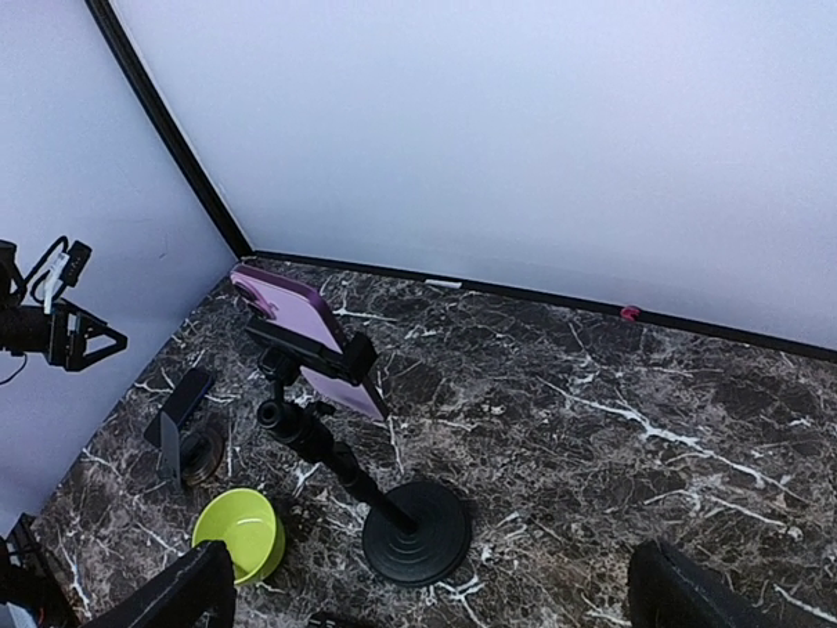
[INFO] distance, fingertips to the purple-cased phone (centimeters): 18.0
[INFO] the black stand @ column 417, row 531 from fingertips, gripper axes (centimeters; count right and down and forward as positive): (-1.4, 27.4, 24.7)
